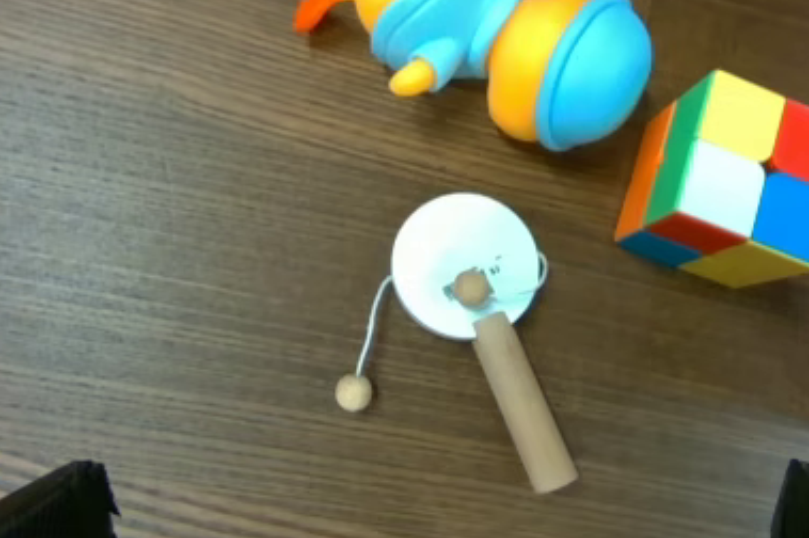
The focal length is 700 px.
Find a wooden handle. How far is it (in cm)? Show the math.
Location: (528, 419)
Edge pixels: (485, 317), (558, 487)
Apparent size = √((558 − 485)² + (487 − 317)²) = 185 px
Actual size ≈ 5.8 cm
Distance = focal length × actual size ÷ apparent size = 700 × 5.8 ÷ 185 = 21.9 cm
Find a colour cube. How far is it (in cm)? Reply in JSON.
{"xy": [733, 197], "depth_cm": 20.8}
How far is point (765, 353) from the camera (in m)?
0.254
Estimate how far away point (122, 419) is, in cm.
22.0
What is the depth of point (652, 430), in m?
0.243
